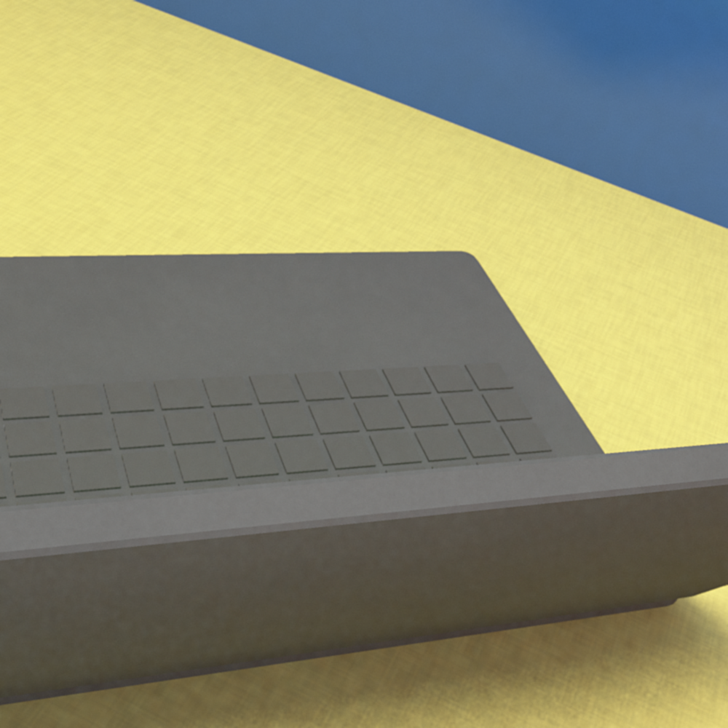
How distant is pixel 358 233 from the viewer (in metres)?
0.598

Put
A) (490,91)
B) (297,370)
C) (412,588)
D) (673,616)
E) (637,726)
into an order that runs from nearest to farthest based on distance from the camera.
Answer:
(412,588) → (637,726) → (673,616) → (297,370) → (490,91)

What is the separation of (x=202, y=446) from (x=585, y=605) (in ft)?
0.481

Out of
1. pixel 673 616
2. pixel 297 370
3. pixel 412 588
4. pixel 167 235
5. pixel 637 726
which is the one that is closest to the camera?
pixel 412 588

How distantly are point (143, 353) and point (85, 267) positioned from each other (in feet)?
0.194

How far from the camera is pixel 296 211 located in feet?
1.973

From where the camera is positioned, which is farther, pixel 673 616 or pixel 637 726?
pixel 673 616

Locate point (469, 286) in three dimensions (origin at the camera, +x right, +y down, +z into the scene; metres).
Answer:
(0.049, -0.036, 0.560)

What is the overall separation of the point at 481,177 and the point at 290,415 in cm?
25.9

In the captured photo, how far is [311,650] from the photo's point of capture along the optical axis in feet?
1.246

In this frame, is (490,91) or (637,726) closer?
(637,726)

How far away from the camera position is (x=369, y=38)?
0.706m

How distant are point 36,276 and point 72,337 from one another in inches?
1.63

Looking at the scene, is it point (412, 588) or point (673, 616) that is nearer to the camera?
point (412, 588)

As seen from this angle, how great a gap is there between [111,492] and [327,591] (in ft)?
0.551

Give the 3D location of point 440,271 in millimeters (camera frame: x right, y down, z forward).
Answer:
(36, -43, 565)

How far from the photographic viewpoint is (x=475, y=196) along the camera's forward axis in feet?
2.137

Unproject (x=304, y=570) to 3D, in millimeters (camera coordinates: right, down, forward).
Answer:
(-11, 40, 233)

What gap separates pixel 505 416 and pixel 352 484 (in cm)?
29.7

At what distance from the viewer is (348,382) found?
485mm

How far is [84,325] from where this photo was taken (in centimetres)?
47.9

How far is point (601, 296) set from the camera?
0.600 metres

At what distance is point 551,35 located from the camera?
0.665 metres
